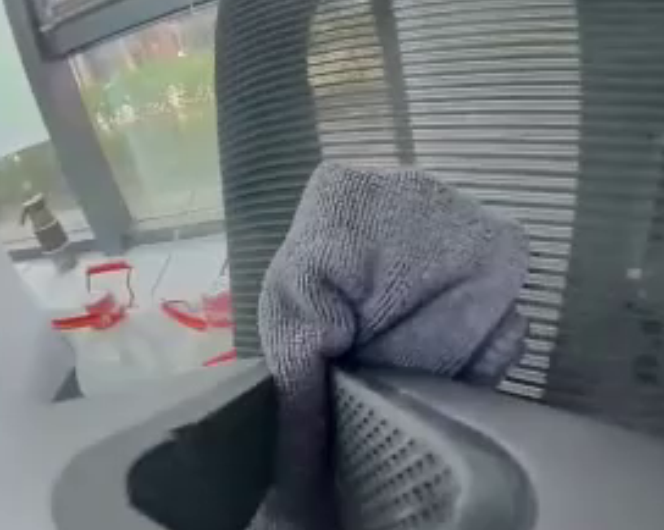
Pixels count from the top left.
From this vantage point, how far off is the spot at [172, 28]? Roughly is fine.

About 31 inches.

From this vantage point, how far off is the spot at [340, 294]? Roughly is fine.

About 4 inches.

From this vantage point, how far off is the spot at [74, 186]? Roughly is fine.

About 38 inches.

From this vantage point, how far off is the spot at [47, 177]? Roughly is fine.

About 42 inches.

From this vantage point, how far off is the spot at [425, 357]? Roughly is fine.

About 4 inches.

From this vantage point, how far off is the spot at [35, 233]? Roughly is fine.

About 40 inches.

